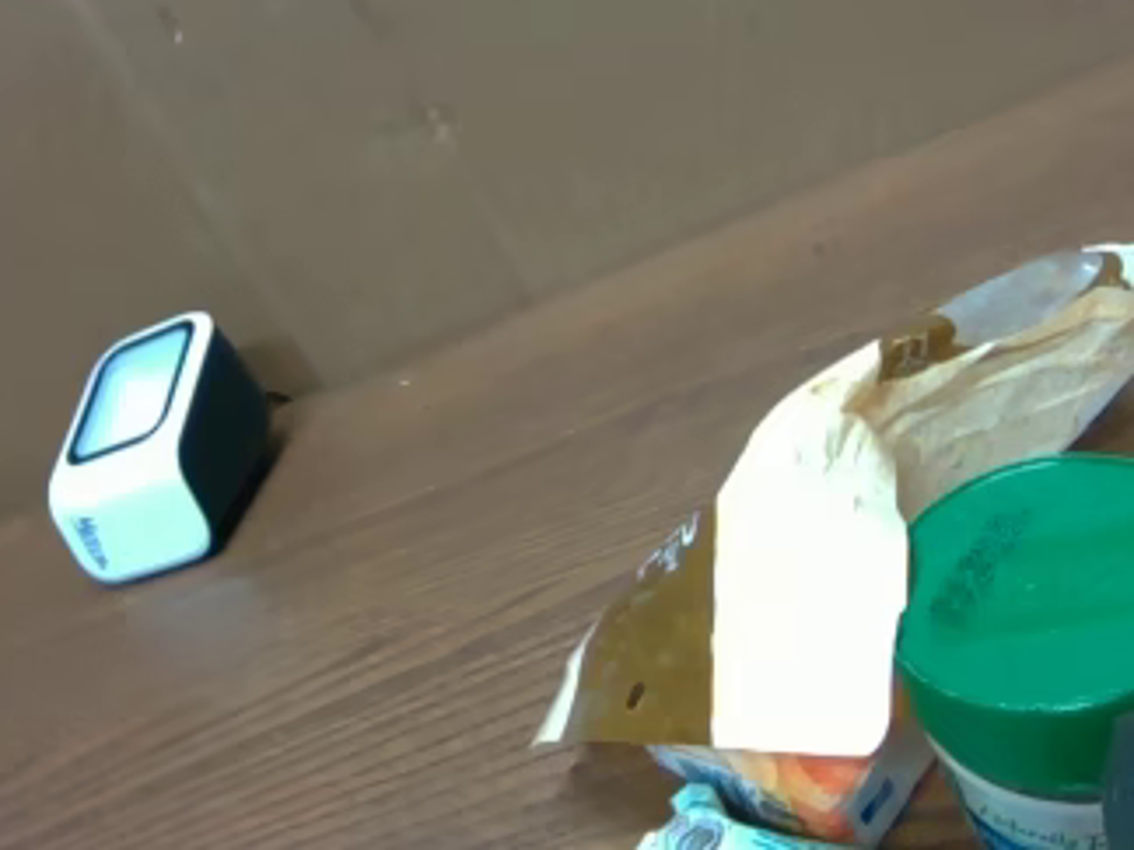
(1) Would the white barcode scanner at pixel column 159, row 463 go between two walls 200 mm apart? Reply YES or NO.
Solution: YES
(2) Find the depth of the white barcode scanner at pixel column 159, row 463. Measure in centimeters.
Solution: 56.4 cm
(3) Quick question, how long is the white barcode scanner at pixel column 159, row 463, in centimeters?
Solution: 14.5 cm
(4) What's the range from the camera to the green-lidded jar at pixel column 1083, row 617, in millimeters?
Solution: 200 mm
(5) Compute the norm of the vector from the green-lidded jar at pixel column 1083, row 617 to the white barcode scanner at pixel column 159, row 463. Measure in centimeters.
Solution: 46.8 cm
